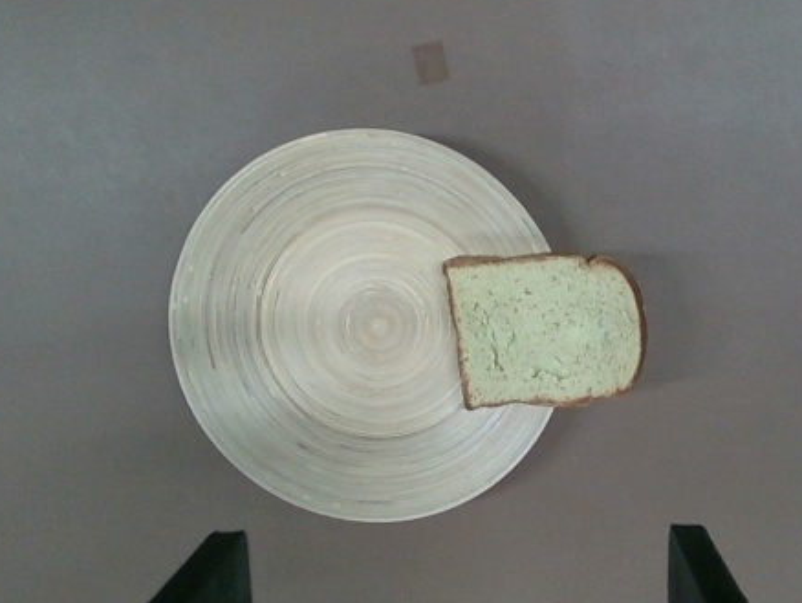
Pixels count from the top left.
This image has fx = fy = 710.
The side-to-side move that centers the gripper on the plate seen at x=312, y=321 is 14.5 centimeters left.
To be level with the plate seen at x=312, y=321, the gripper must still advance 39.7 centimeters.
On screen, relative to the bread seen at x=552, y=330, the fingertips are lower.
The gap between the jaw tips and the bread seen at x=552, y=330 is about 34.5 centimeters.
